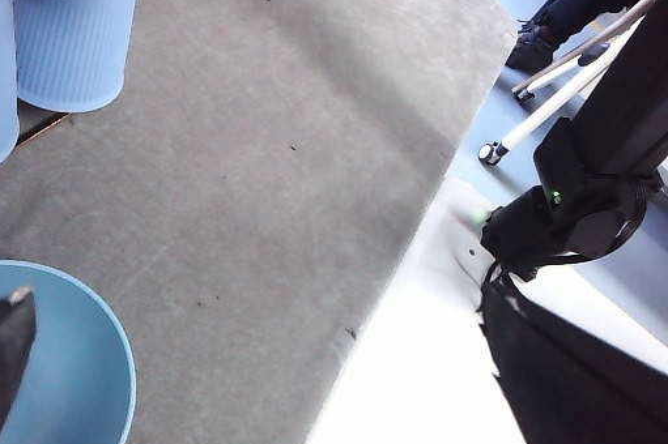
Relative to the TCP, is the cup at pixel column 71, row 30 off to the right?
no
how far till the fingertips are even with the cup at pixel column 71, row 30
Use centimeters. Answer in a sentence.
In the gripper's forward direction, the gap from the tips to the cup at pixel column 71, row 30 measures 23.2 cm.
